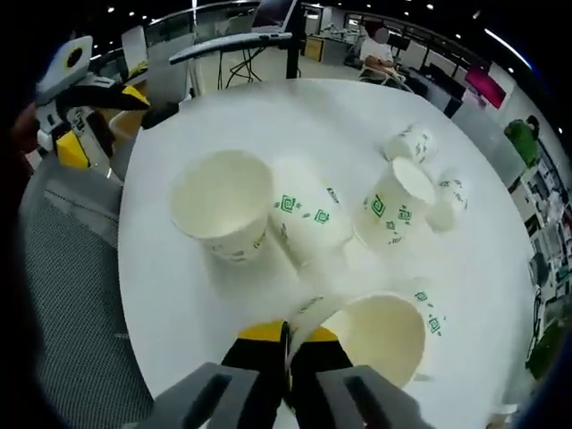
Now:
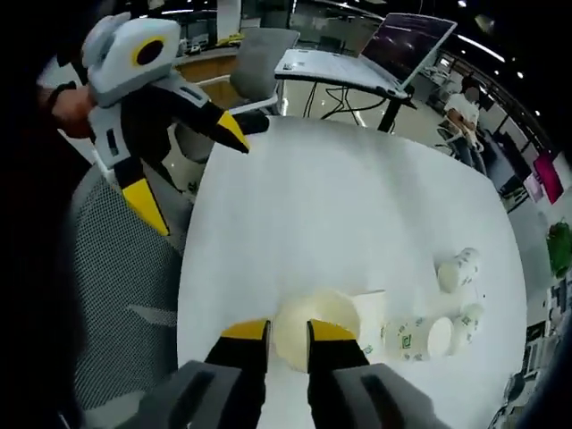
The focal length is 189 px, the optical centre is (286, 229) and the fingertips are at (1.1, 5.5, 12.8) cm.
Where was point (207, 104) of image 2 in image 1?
[114, 84]
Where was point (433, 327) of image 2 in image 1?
[395, 165]
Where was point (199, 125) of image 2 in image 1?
[110, 103]
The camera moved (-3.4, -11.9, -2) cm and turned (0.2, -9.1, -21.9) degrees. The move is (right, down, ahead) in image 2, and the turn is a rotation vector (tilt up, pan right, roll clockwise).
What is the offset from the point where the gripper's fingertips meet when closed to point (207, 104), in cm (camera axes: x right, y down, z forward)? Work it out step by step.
Match in image 1: (114, 84)
Lens distortion: too large to triangulate
Estimated depth ≈ 14.4 cm
Right of the camera ≈ -7.8 cm
Down from the camera ≈ -12.4 cm
Offset = (right, down, depth) - fingertips = (-7.8, -12.4, 14.4) - (1.1, 5.5, 12.8) = (-8.9, -17.9, 1.6) cm
Between the fingers? no
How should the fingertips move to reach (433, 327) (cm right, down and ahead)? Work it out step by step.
Match in image 1: (395, 165)
Lens distortion: too large to triangulate
Estimated depth ≈ 13.9 cm
Right of the camera ≈ 16.3 cm
Down from the camera ≈ 10.8 cm
Offset = (right, down, depth) - fingertips = (16.3, 10.8, 13.9) - (1.1, 5.5, 12.8) = (15.2, 5.3, 1.1) cm
Between the fingers? no
